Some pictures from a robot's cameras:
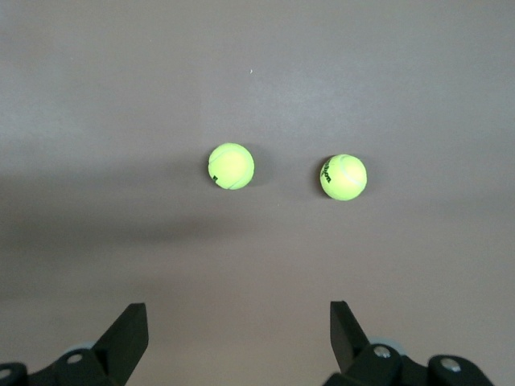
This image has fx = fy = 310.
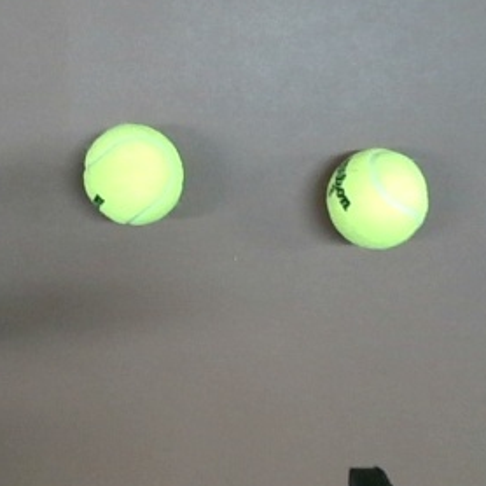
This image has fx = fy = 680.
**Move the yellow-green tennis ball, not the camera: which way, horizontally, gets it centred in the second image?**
Left.

